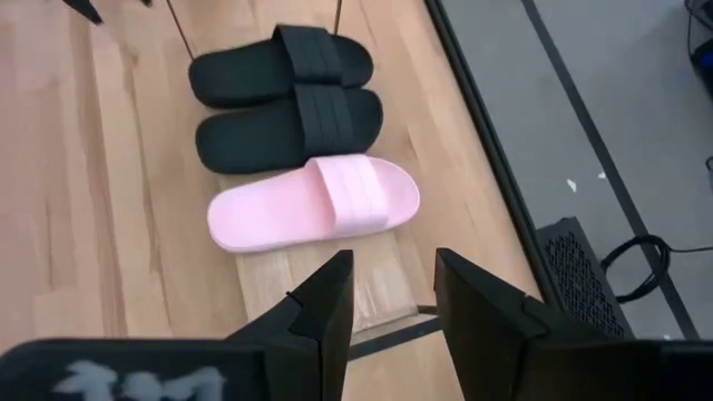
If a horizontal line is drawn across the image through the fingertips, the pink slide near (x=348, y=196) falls above it.
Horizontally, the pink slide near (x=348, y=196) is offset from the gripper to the left.
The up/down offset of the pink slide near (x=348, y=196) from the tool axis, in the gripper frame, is 8.1 cm down.
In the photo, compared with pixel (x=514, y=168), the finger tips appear lower.
